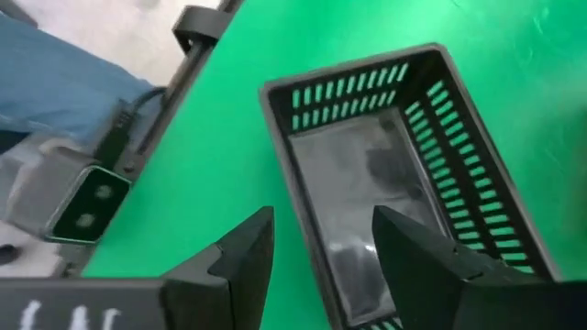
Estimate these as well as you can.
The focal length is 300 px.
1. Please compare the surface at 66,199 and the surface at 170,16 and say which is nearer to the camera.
The surface at 66,199.
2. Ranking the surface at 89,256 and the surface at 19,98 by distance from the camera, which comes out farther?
The surface at 19,98.
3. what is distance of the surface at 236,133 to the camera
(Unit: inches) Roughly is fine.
8 inches.
